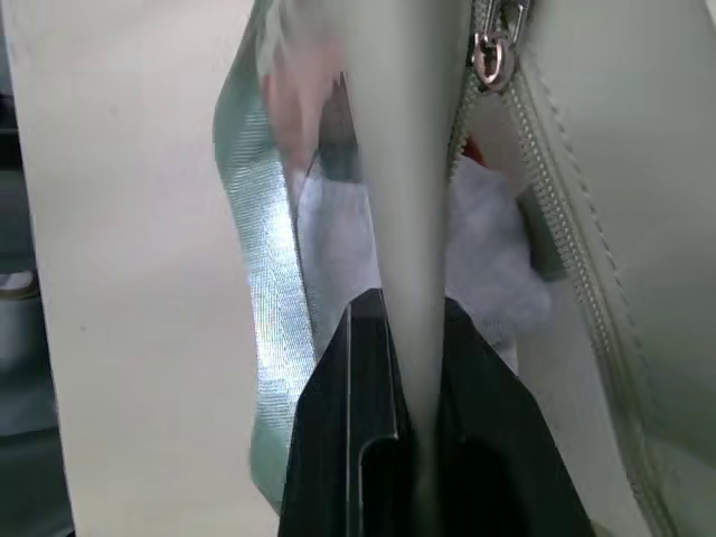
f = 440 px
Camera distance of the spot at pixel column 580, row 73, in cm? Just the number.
7.3

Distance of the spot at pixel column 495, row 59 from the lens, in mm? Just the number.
76

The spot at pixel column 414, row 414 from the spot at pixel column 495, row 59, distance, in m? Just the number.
0.060

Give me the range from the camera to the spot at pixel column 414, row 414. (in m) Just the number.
0.062

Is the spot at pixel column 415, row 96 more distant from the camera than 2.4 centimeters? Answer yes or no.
yes

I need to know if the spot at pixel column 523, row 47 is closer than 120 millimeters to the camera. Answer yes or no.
yes

